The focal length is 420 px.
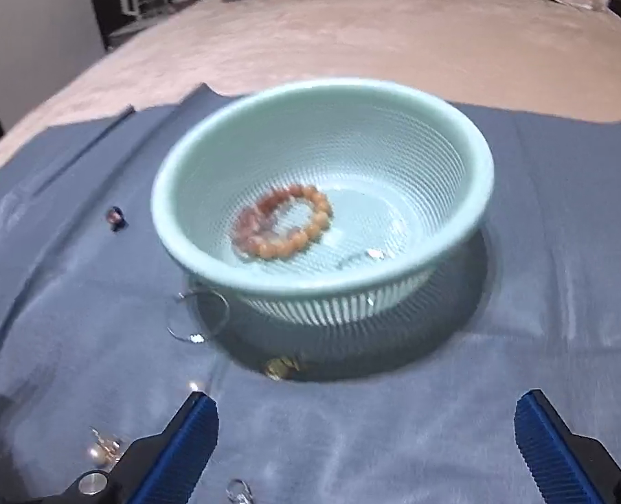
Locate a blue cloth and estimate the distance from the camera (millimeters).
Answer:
[603, 274], 229 millimeters

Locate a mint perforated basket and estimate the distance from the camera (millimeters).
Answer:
(472, 157), 222 millimeters

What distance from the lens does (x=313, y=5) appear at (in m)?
0.923

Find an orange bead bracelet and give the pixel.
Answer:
[287,226]

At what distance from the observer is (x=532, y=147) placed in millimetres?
340

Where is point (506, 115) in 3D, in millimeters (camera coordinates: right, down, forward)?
(199, -146, 386)

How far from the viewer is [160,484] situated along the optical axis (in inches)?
2.83

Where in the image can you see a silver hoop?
[198,316]

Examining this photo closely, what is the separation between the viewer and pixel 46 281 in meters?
0.299

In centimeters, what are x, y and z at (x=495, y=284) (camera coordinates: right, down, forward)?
(11.3, 1.9, 23.9)

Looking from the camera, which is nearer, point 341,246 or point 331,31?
point 341,246

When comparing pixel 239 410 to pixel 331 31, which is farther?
pixel 331 31

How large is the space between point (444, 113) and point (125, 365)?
25.9 centimetres

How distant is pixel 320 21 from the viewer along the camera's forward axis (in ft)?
2.510

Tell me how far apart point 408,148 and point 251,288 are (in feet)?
0.561

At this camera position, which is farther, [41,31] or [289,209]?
[41,31]

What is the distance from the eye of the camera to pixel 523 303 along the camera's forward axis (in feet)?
0.742

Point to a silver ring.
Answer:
(240, 498)

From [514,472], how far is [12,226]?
0.509 metres

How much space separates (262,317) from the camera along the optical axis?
0.817ft

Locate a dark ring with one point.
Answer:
(115, 219)

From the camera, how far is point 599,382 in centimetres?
17.9

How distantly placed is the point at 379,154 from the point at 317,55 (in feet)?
1.165
